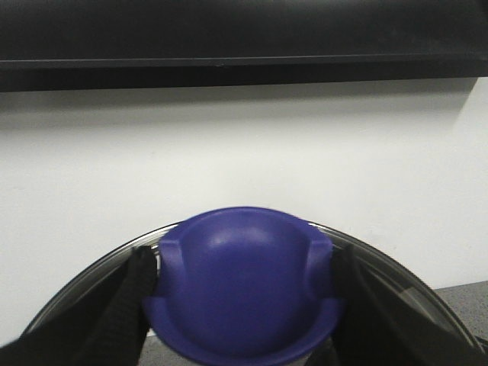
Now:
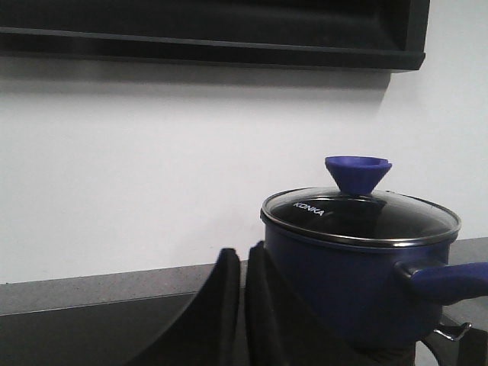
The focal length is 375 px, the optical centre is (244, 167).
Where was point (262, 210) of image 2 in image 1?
out of view
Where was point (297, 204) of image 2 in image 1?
out of view
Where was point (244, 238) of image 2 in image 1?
hidden
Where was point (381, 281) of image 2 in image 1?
out of view
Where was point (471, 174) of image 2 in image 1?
out of view
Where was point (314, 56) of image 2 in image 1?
[376, 69]
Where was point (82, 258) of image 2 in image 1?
hidden
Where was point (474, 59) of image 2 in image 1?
out of view
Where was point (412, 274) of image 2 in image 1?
out of view
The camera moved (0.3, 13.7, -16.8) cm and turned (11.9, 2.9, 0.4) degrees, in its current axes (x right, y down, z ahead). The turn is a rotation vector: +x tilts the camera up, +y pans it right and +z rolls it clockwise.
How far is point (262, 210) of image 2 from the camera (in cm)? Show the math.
Match in image 1: out of view, so can't triangulate
Depth: about 35.2 cm
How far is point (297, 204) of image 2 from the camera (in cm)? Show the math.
Match in image 1: out of view, so can't triangulate
Depth: about 33.5 cm
